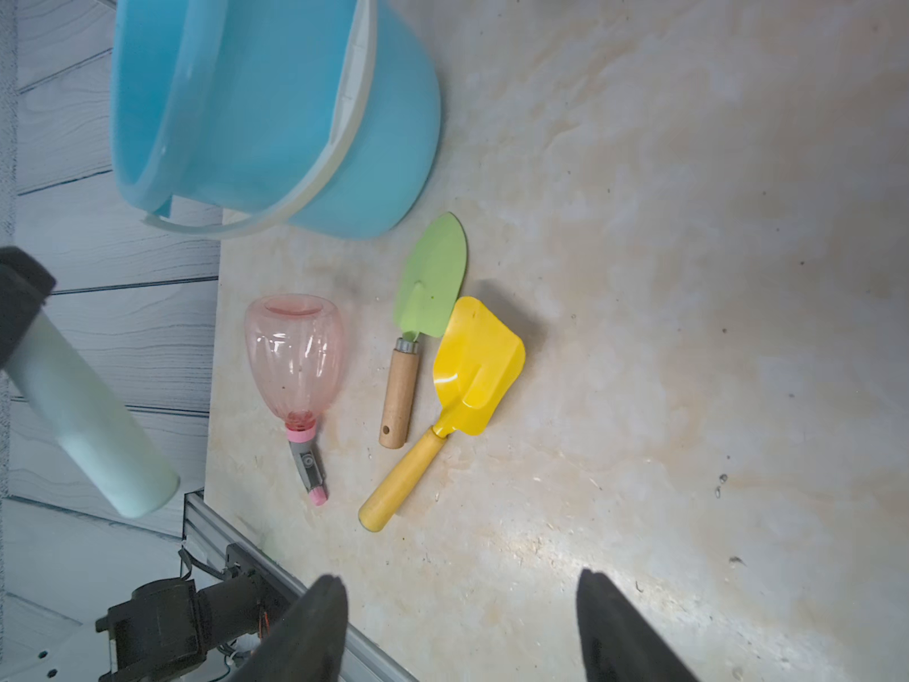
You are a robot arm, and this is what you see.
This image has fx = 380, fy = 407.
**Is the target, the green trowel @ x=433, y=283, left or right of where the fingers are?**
Left

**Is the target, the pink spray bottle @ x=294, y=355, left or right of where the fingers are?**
Left

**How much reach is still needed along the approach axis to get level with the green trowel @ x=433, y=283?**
23.7 cm

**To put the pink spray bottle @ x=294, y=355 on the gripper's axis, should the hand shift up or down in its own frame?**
Down

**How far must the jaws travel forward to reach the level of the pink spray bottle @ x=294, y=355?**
23.6 cm

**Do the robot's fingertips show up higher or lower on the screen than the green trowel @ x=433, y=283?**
Lower

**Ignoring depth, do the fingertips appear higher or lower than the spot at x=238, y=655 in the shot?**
Higher

